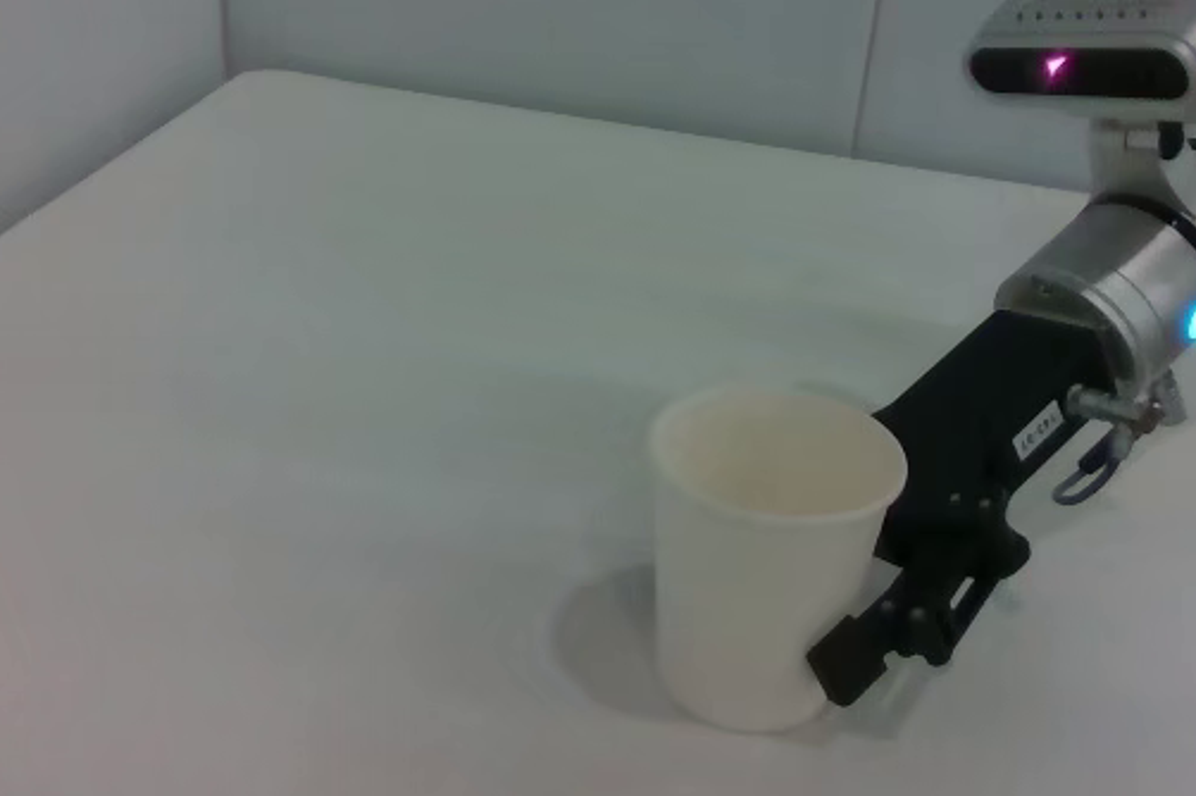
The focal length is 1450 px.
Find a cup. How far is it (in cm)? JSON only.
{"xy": [780, 484], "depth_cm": 43.6}
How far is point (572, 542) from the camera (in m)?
0.495
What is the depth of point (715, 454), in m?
0.435
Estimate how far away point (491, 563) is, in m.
0.481
